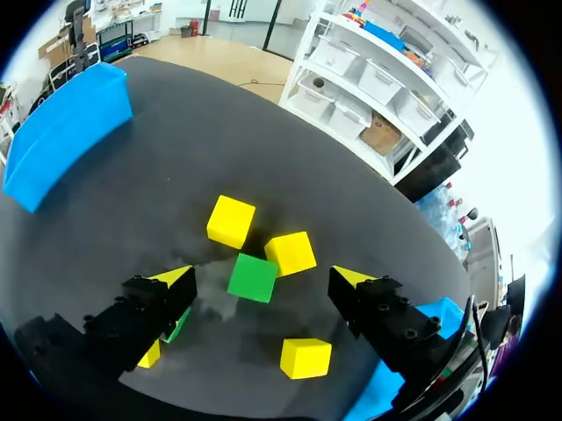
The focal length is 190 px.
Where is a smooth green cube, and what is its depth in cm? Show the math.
Position in the image: (255, 276)
Opposite edges: (231, 272), (274, 285)
Size in pixels = sqrt((274 - 231)**2 + (285 - 272)**2) = 45 px
True size ~ 3.0 cm
Depth = focal length * true size / size in pixels = 190 * 3.0 / 45 = 12.7 cm
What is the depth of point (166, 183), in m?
0.16
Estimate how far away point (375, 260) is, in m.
0.18
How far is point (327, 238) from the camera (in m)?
0.18
